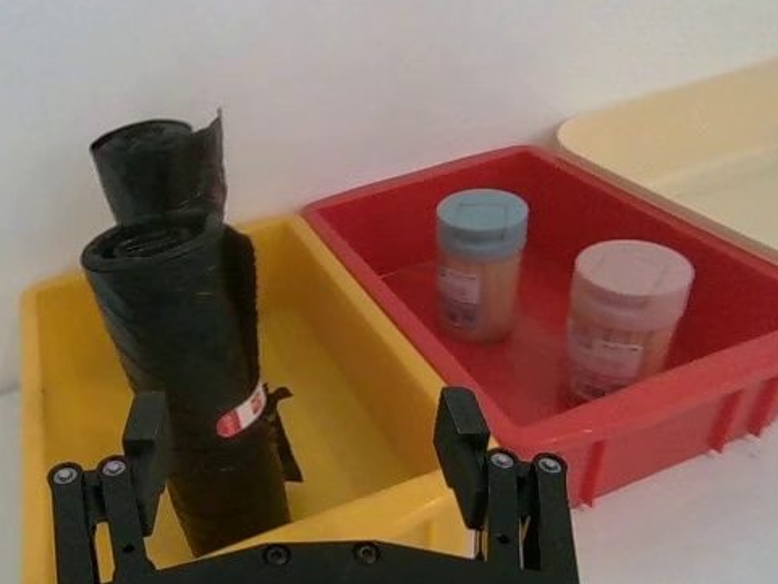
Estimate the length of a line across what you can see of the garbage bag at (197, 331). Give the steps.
Actual size ~ 5.0 cm
Endpoints: (118, 351), (257, 317)
Apparent size = sqrt((257 - 118)**2 + (351 - 317)**2) = 143 px
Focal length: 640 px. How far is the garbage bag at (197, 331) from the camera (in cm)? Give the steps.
Distance from the camera = focal length * actual size / apparent size = 640 * 5.0 / 143 = 22.4 cm
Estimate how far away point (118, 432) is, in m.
0.376
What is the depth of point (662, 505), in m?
0.295
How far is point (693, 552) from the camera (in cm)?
27.5
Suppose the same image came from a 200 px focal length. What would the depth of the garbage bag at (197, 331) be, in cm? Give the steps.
Distance from the camera = focal length * actual size / apparent size = 200 * 5.0 / 143 = 7.0 cm
